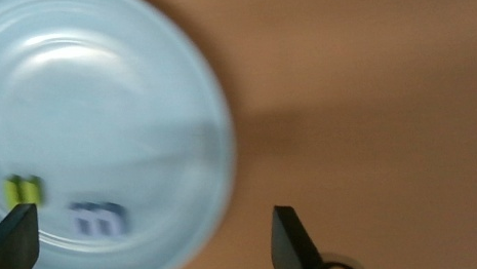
Query: how do i move the hand so it points straight at the blue plate seen at x=54, y=90, left/right and up/down
(in inches) A rough figure will do.
Result: 3 in to the left, 2 in up
Query: Moving forward 2 in along where it's aimed, does the hand stay short of the blue plate seen at x=54, y=90? Answer yes or no.
Result: yes
